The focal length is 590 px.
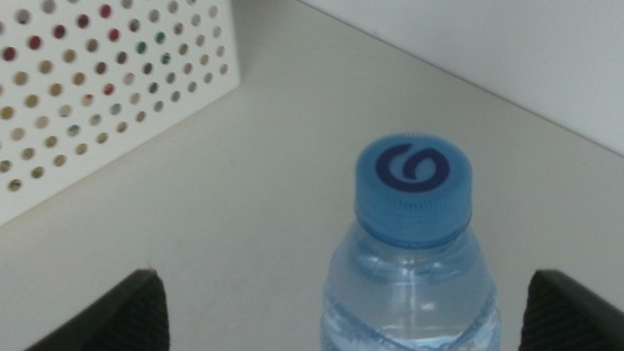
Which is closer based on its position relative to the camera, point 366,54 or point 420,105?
point 420,105

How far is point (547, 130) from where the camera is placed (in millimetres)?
422

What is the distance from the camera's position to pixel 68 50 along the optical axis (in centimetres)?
35.3

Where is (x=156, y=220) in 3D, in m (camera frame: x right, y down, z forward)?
(-0.100, 0.029, 0.381)

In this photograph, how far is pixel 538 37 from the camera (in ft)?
1.271

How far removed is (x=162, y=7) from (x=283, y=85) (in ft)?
0.437

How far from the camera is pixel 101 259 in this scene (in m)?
0.358

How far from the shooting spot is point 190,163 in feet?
1.387

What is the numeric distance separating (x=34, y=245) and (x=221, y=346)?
14.6 cm

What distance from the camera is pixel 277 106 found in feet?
1.542

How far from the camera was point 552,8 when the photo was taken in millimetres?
368

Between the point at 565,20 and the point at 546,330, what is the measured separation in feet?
1.009

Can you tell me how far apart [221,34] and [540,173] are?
24.8 centimetres

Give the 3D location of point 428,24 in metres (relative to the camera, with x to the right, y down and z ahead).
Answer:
(0.090, -0.117, 0.455)

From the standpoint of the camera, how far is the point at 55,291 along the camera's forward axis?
0.341 m

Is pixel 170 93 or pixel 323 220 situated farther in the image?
pixel 170 93

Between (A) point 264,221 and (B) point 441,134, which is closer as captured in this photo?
(A) point 264,221

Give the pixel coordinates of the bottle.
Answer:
[414, 184]
